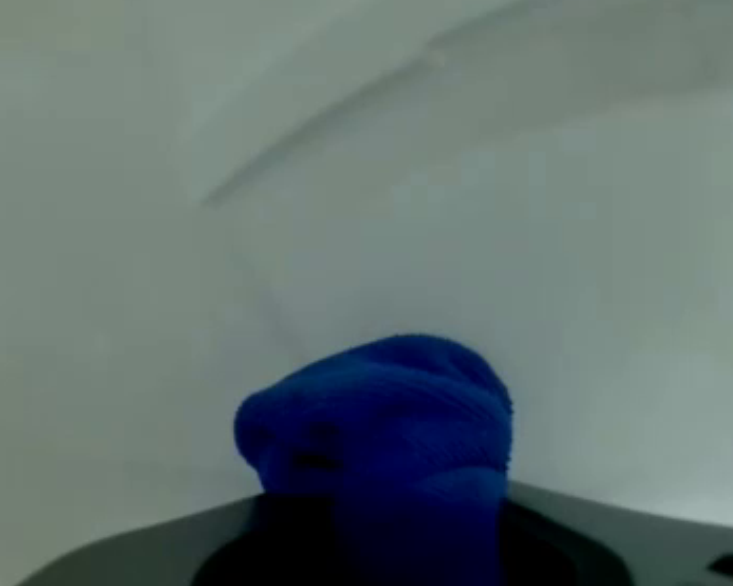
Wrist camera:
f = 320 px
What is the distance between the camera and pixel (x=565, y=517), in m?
Close to 0.054 m.

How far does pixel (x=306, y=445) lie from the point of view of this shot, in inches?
The depth is 2.9 in.

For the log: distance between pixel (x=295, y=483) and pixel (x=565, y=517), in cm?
6.7 cm or so.

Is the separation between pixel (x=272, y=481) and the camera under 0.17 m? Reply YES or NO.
YES.

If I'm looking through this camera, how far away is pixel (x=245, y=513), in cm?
The depth is 6.6 cm.

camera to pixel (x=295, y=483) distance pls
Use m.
0.074 m.

